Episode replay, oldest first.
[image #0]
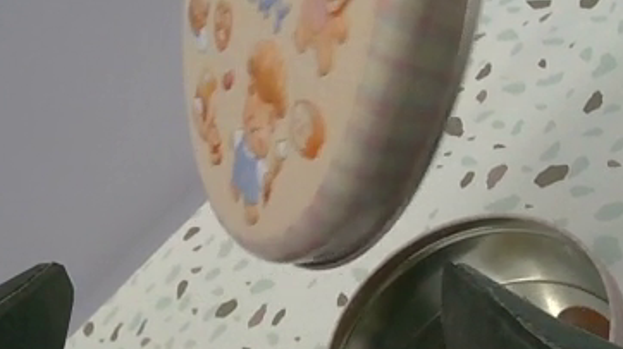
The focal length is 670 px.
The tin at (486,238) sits 21.4 centimeters from the gripper's fingertips.
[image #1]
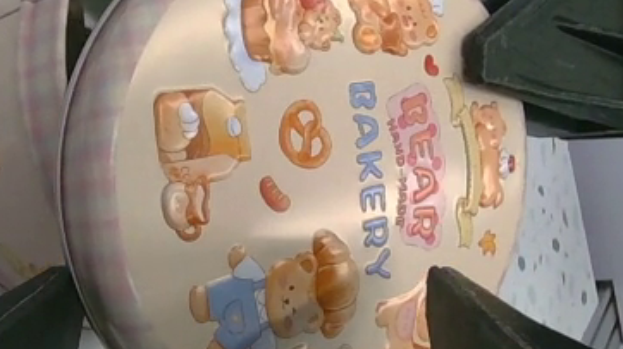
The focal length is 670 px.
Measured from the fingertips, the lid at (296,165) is 2.7 centimeters away.
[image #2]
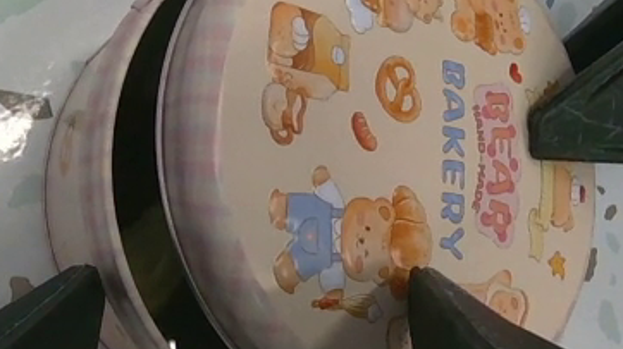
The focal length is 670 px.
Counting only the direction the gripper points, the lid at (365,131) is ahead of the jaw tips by 2.8 centimeters.
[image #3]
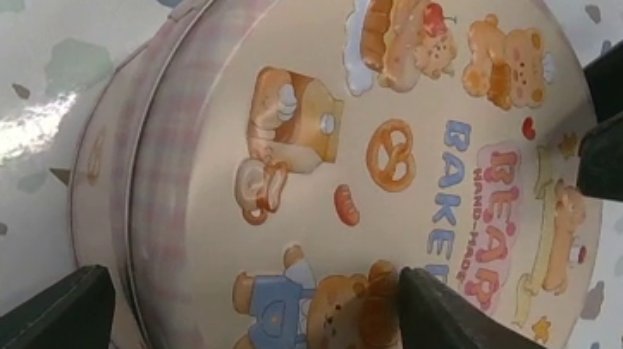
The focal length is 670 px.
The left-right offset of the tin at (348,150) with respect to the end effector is 2.1 centimeters right.
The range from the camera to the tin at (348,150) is 14.2 centimeters.
